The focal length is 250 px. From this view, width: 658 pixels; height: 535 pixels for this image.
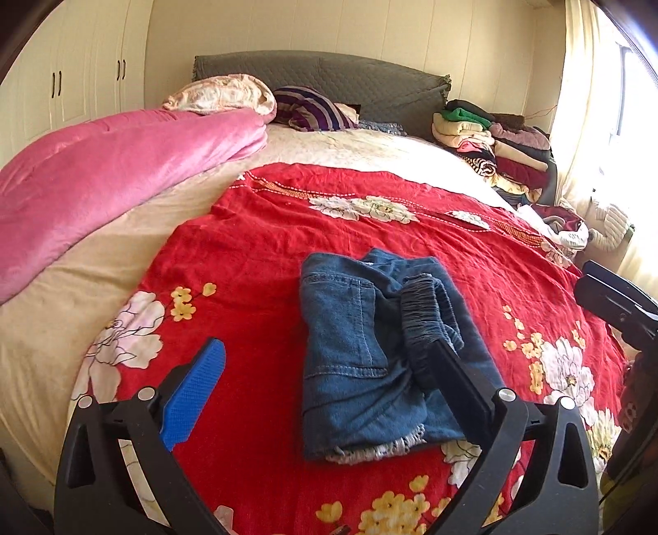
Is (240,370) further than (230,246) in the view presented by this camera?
No

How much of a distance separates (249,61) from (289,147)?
1.454m

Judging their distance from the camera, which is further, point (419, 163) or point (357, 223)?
point (419, 163)

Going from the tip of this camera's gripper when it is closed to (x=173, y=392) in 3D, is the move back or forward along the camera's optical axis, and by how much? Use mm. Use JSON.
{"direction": "back", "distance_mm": 65}

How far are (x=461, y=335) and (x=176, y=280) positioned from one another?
1.052 feet

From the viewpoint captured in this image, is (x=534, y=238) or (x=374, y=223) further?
(x=534, y=238)

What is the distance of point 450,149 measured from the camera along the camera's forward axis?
1488 millimetres

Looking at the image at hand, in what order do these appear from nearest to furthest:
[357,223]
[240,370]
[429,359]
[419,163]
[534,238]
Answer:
[429,359]
[240,370]
[357,223]
[534,238]
[419,163]

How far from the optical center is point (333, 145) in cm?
97.6

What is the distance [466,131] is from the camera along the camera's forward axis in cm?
134.5

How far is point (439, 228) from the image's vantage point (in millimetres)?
451

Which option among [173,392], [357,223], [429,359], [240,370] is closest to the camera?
[173,392]

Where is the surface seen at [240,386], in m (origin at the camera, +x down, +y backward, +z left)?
(0.095, -0.186, 0.072)

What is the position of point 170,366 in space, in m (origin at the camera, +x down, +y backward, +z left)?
(0.083, -0.181, 0.138)

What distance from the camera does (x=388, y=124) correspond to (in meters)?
1.687

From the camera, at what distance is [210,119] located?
1.942 feet

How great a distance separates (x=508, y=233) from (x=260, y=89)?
130.9 centimetres

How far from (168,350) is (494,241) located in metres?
0.573

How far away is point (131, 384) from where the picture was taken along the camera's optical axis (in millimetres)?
152

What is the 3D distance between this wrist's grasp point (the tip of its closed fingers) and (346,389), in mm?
50

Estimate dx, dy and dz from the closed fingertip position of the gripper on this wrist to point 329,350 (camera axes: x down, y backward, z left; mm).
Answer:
(21, -43, -2)

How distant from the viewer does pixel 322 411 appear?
143mm

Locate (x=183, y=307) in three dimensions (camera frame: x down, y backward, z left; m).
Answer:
(0.038, -0.240, 0.155)

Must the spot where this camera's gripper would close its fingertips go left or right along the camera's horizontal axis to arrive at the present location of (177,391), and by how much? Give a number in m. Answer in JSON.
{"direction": "left", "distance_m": 0.050}

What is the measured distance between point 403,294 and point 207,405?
0.630 feet

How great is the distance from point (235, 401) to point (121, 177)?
501mm

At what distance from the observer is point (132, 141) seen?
15.59 inches
